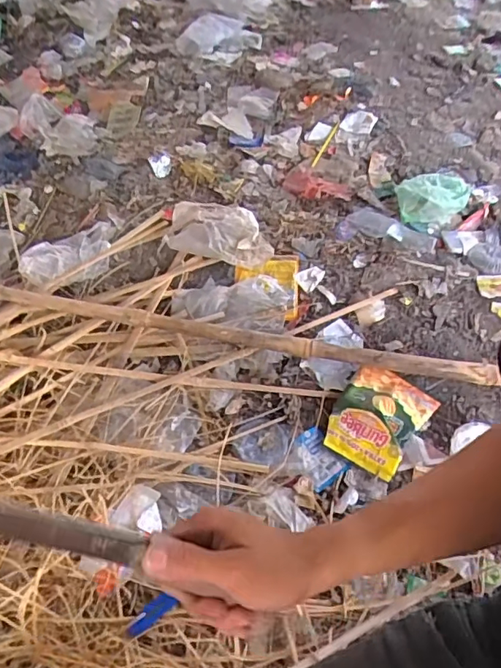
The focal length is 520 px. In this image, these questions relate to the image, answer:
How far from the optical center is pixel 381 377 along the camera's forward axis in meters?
0.908

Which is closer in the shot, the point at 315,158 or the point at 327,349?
the point at 327,349

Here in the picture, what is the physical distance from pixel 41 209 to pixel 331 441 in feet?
2.747

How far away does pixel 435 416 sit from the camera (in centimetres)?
86.4

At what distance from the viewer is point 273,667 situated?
681mm

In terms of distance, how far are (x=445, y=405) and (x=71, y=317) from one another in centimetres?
69.1

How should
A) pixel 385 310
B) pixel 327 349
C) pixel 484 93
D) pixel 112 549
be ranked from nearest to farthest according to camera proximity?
pixel 112 549 → pixel 327 349 → pixel 385 310 → pixel 484 93

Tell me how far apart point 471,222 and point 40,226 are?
957 millimetres

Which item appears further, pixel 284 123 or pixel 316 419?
pixel 284 123

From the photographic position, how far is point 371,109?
54.92 inches

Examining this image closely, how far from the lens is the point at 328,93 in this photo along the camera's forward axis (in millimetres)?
1415

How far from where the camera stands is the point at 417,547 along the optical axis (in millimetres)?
393

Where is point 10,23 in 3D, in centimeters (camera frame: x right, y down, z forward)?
(-77.0, -99.7, 167.8)

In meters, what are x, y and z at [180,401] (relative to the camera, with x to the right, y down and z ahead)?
(-0.122, 0.117, 0.902)

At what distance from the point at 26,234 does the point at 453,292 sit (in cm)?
91.1

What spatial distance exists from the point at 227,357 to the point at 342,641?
466 millimetres

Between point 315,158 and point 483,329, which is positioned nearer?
point 483,329

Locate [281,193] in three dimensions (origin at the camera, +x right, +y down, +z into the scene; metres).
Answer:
(0.072, -0.324, 1.206)

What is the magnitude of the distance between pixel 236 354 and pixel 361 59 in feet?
3.705

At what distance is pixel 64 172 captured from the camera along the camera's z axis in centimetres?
125.6

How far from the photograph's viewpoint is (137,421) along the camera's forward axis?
872 mm

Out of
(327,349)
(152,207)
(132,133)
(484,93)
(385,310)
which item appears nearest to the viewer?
(327,349)

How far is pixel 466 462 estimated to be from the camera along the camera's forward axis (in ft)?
1.369
